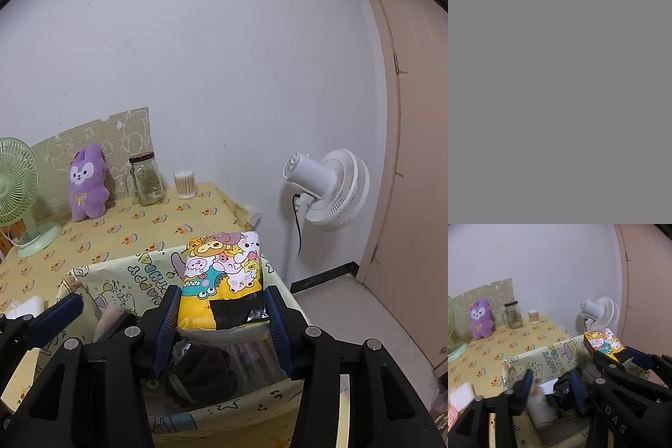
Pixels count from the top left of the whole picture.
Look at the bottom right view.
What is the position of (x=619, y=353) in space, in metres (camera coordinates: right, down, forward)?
(0.080, 0.022, 0.124)

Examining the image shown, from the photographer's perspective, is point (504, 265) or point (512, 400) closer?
point (512, 400)

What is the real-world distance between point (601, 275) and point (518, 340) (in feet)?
2.849

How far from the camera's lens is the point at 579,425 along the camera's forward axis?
12.7cm

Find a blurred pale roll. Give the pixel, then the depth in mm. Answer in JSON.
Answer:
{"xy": [540, 408], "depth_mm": 125}

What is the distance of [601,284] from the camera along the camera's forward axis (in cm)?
82.0

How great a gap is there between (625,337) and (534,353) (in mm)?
1203

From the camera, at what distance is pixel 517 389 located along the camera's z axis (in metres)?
0.073

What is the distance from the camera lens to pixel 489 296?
1.598 ft

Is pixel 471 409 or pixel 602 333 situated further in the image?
pixel 602 333

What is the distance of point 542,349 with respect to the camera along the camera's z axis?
18.1cm

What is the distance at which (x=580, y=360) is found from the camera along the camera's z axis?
9.12 inches

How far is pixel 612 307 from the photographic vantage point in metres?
0.608

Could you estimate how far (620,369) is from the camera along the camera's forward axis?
80mm

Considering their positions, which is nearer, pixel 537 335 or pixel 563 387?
pixel 563 387

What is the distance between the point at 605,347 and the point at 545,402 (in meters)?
0.117

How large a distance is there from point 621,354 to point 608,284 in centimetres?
97.9

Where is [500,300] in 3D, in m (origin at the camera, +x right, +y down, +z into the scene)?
(-0.344, -0.217, 0.531)
